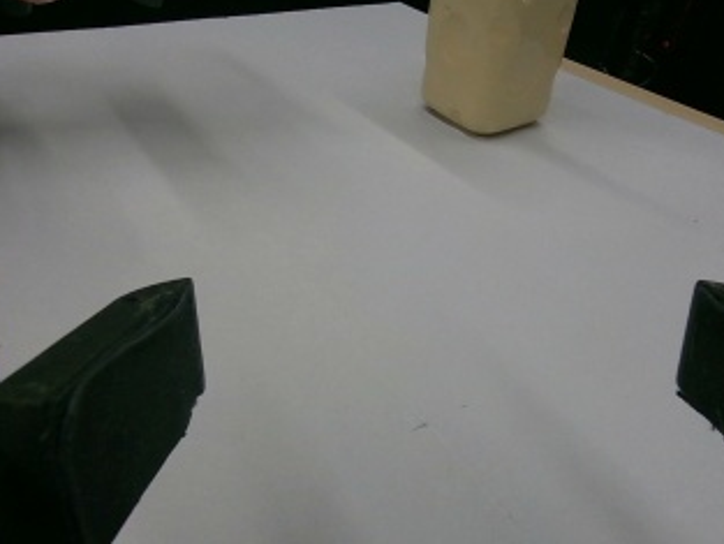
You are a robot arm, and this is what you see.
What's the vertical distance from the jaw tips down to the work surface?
The tips are 8.4 cm up.

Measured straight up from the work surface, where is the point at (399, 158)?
It's 0.0 cm up.

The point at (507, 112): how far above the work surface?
It's 2.2 cm up.

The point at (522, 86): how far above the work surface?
It's 4.0 cm up.

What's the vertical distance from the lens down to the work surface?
It's 15.9 cm up.

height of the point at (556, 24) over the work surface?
It's 7.9 cm up.

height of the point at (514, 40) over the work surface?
Its height is 7.2 cm.

